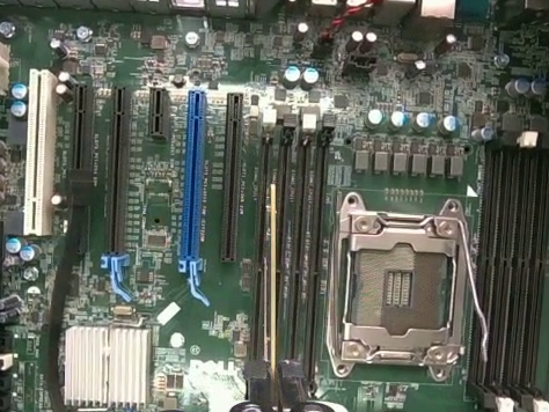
From where the picture was taken, the point at <227, 318> is about 25 centimeters away.
In this image, the depth of the point at <238, 284> is roughly 25 centimeters.
The camera sees the point at <2, 103> at a depth of 24 centimeters.
The point at <443, 255> appears at a camera distance of 26 centimeters.
The camera sees the point at <88, 163> at a depth of 24 centimeters.
The vector from the point at <227, 318> to the point at <381, 112> has a length of 14 centimeters.
